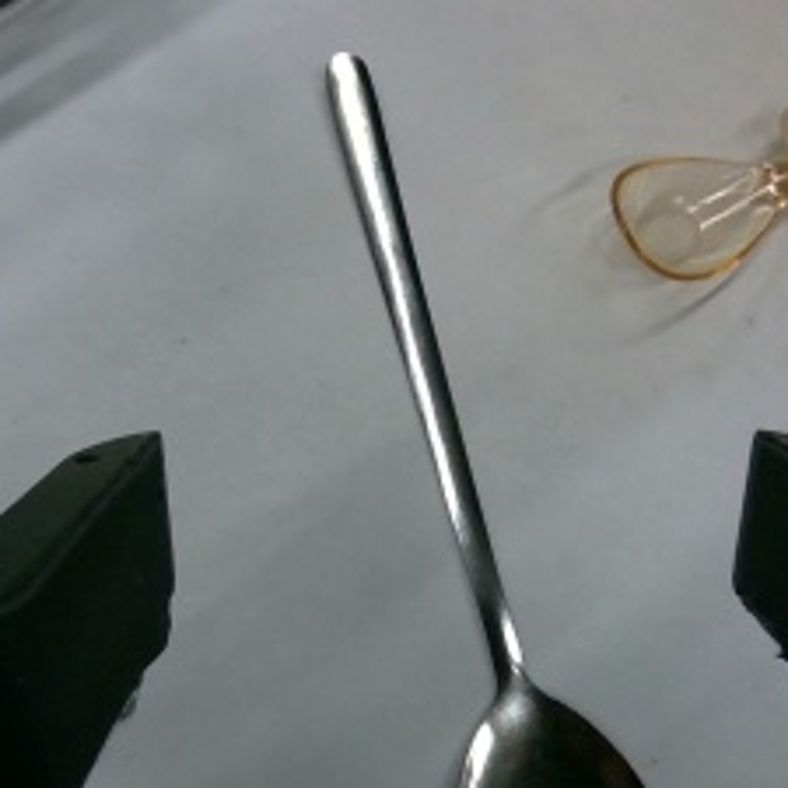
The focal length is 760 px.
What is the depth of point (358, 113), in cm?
16.4
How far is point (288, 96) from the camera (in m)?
0.164
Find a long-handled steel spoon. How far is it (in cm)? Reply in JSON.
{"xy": [548, 786], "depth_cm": 13.7}
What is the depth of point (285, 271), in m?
0.157
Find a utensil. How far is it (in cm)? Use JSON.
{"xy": [698, 204], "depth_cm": 16.4}
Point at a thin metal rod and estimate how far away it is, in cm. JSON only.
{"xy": [351, 92], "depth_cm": 16.5}
